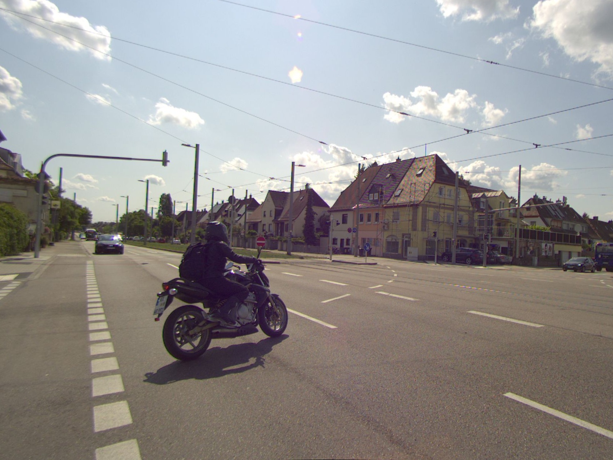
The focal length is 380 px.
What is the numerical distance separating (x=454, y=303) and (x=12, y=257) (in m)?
18.8

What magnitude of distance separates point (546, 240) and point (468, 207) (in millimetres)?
11501

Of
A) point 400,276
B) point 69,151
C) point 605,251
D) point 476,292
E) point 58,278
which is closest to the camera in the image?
point 476,292

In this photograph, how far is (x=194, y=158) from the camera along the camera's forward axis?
32.0 meters

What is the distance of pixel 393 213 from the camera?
1804 inches

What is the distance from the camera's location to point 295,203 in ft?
231

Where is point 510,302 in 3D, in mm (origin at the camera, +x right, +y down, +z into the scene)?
(5055, 1711, 8973)

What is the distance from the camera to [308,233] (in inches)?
2343

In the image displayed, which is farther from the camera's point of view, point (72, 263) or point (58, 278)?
point (72, 263)

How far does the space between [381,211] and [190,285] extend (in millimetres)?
44329

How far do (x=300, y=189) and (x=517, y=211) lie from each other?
3822 centimetres

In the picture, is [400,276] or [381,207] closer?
[400,276]

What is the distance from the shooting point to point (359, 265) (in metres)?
20.7

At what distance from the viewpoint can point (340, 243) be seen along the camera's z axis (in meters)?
55.0

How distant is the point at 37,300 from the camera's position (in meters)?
8.01

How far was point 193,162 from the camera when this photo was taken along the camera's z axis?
105ft

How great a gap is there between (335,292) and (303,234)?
50.1 meters

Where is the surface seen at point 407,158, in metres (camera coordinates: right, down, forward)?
(13.69, -9.22, 50.17)

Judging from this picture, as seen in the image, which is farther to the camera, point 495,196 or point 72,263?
point 495,196

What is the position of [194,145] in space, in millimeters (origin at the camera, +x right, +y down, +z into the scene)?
(-9165, -6677, 31943)

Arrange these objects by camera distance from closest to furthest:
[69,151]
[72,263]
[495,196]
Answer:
1. [72,263]
2. [69,151]
3. [495,196]

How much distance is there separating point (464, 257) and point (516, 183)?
1213 cm

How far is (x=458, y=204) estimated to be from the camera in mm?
45702
